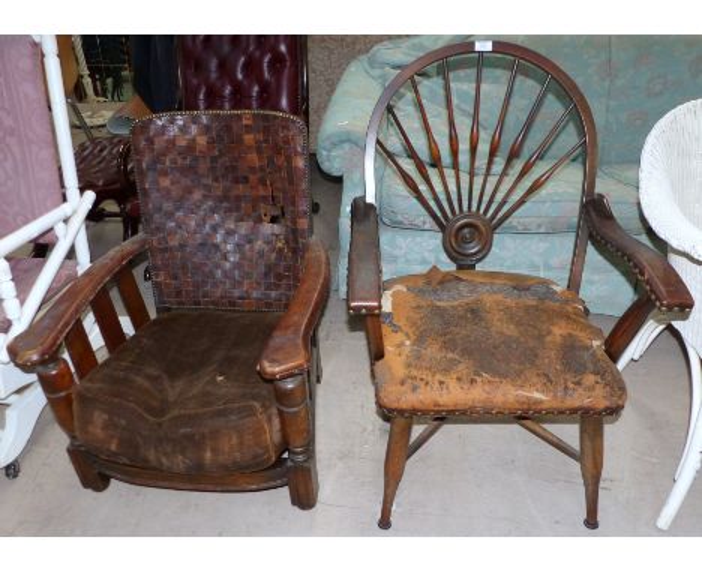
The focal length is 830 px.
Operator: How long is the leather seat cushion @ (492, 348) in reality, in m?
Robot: 0.526 m.
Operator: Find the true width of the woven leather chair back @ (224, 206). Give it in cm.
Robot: 50.5 cm.
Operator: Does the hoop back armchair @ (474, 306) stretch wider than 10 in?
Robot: Yes.
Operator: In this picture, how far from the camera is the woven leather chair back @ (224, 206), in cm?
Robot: 213.5 cm.
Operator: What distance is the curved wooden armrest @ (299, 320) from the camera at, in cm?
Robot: 176.9 cm.
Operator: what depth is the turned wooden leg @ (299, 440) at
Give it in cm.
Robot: 183.9 cm.
